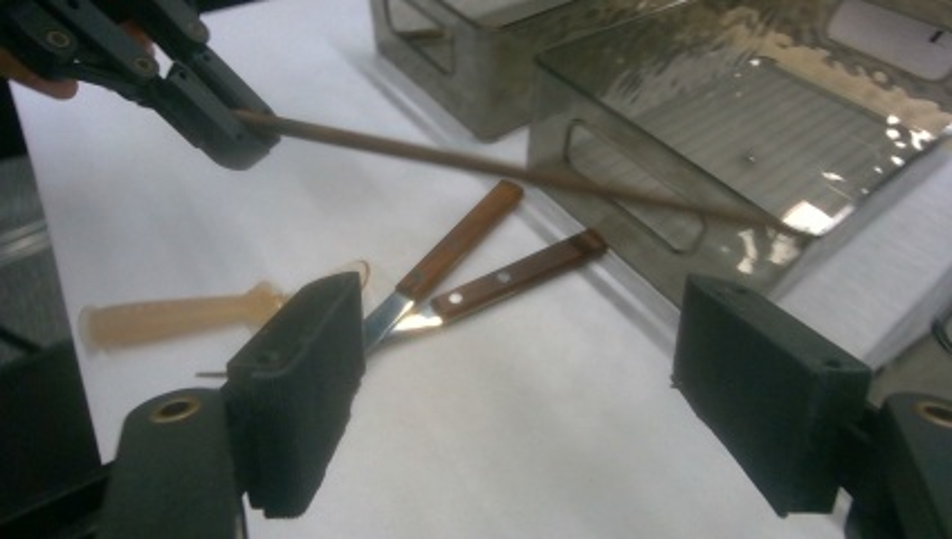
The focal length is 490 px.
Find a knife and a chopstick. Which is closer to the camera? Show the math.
Knife: pixel (582, 248), depth ≈ 25.4 cm
Chopstick: pixel (268, 124), depth ≈ 18.9 cm
Comparison: 18.9 < 25.4
Closer to the camera: chopstick
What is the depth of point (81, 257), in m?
0.256
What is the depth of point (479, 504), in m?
0.186
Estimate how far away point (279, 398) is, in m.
0.065
